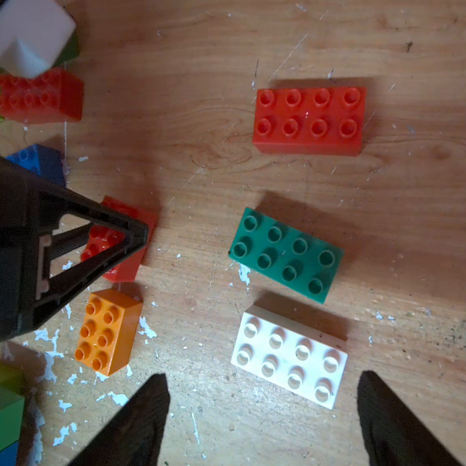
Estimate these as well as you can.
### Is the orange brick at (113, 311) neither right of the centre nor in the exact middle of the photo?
yes

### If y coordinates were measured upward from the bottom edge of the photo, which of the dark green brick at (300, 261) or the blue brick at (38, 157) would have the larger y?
the blue brick

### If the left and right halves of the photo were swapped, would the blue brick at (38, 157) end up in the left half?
no

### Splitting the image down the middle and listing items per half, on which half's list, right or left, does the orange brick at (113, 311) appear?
left

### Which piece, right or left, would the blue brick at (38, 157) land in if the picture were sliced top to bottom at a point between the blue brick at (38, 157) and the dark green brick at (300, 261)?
left

